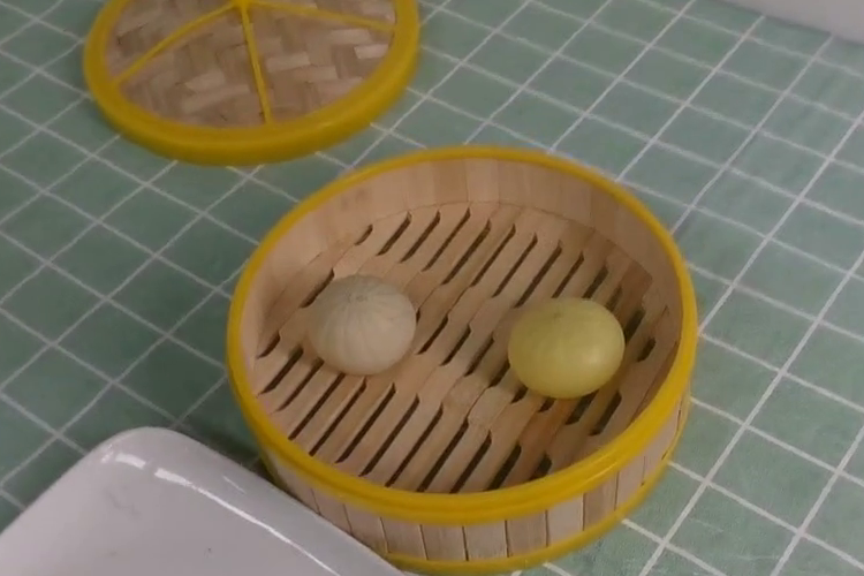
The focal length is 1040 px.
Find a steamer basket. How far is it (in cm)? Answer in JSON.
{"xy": [471, 474], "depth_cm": 48.6}
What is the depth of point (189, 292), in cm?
60.3
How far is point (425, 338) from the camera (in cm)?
54.1
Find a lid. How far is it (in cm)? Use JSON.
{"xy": [241, 74], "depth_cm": 67.1}
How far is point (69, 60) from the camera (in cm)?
73.6
